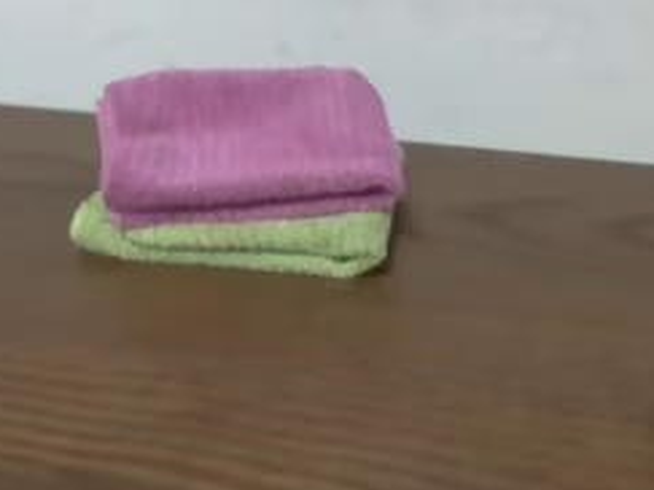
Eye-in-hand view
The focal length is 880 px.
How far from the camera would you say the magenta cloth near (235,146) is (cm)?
46.5

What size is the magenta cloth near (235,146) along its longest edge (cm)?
15.1

